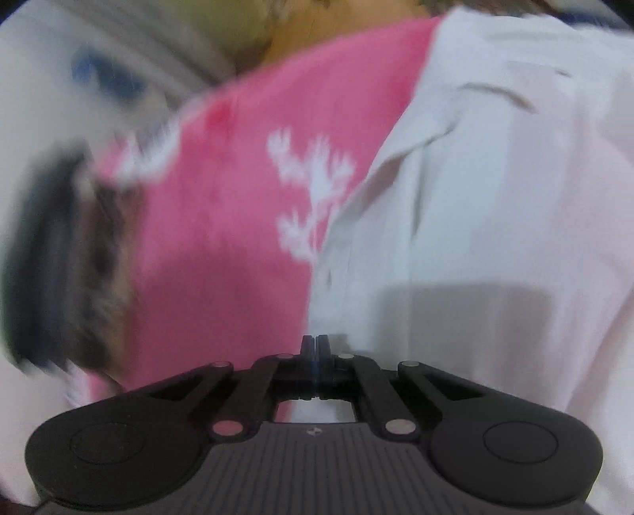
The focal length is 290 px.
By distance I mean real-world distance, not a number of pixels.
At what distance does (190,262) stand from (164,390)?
9.49 inches

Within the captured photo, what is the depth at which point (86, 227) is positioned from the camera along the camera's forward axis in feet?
0.791

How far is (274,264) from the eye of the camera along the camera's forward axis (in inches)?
9.49

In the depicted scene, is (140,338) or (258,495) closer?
(258,495)

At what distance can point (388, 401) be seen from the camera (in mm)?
69

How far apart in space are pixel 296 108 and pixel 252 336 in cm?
22.3

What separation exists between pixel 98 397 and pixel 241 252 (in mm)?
314

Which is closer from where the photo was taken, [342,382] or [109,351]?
[342,382]

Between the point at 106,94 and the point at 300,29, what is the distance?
96.0cm

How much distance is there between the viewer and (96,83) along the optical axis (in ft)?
2.481

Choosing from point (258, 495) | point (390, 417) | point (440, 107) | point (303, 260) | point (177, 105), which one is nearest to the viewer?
point (258, 495)

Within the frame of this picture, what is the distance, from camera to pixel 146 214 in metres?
0.329

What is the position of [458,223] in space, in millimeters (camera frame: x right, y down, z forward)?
(86, -30, 165)

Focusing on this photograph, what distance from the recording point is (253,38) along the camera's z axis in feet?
4.041

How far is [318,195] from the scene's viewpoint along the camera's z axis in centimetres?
23.3

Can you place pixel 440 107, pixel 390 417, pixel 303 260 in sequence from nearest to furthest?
pixel 390 417 < pixel 440 107 < pixel 303 260

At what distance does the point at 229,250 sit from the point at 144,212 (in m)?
0.159

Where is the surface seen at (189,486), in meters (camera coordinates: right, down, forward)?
(-0.022, 0.037, 0.038)

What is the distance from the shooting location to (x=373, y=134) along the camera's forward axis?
0.220 metres

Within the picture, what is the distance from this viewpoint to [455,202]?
0.168 m

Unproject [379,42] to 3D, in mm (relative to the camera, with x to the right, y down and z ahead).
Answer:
(65, -245, 241)

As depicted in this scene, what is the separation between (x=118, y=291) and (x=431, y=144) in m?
0.343

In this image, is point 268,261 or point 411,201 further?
point 268,261
